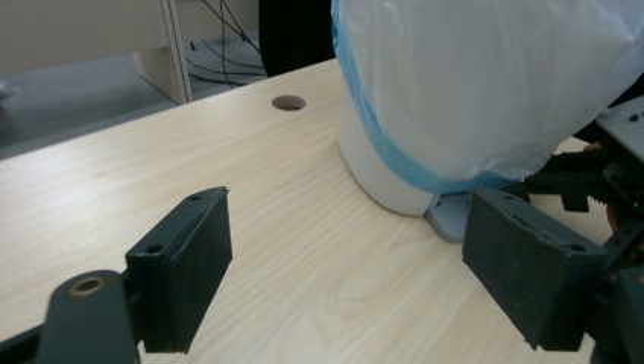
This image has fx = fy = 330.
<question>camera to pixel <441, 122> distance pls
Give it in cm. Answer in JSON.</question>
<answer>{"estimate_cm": 24.5}</answer>
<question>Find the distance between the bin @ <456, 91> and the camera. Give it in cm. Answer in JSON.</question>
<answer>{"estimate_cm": 22.9}</answer>
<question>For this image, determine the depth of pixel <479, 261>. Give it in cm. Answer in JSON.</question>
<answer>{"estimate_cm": 9.2}</answer>
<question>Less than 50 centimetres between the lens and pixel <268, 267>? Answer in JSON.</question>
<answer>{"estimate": true}</answer>
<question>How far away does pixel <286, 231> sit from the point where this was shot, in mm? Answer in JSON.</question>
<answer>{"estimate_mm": 293}</answer>
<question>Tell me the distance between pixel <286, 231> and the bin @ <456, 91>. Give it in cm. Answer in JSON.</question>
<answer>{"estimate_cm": 17.6}</answer>
